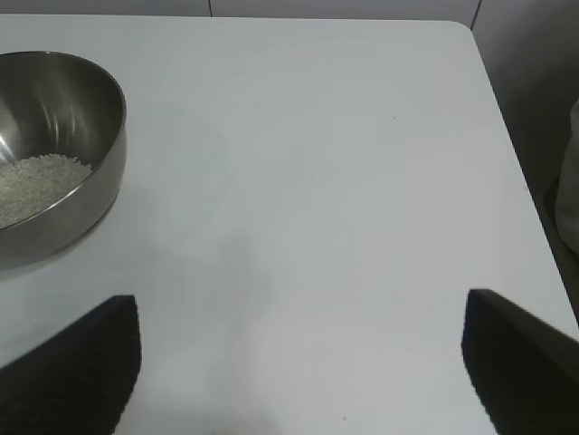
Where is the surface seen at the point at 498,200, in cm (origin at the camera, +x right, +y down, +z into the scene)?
(19.5, -0.6, 44.3)

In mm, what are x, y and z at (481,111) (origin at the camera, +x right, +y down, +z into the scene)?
(216, -110, 533)

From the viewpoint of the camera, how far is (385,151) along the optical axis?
0.48 metres

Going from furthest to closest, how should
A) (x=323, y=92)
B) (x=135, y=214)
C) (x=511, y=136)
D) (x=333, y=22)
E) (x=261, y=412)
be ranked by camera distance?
(x=511, y=136) > (x=333, y=22) > (x=323, y=92) > (x=135, y=214) > (x=261, y=412)

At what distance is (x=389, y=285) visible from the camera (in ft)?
1.25

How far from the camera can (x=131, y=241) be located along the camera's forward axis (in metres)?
0.40

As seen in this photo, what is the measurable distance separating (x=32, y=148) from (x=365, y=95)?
361 millimetres

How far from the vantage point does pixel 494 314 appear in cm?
10.5

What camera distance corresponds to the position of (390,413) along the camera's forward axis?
1.030 ft

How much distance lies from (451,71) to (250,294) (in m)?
0.40

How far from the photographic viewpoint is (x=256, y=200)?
0.44 metres

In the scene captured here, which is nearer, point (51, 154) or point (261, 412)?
point (261, 412)

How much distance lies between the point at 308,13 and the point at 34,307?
0.54m

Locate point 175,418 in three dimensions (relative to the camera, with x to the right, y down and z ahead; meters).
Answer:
(-0.077, 0.139, 0.310)

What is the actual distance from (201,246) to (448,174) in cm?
25.2

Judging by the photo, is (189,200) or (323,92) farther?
(323,92)

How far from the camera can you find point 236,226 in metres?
0.42

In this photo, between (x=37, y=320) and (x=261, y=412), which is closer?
(x=261, y=412)

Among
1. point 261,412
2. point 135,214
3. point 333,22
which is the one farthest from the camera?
point 333,22

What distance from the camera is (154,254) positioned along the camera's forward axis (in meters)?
0.40

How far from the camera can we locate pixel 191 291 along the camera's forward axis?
372 millimetres

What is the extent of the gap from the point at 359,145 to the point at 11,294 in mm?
344

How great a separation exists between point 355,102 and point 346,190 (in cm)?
14.2
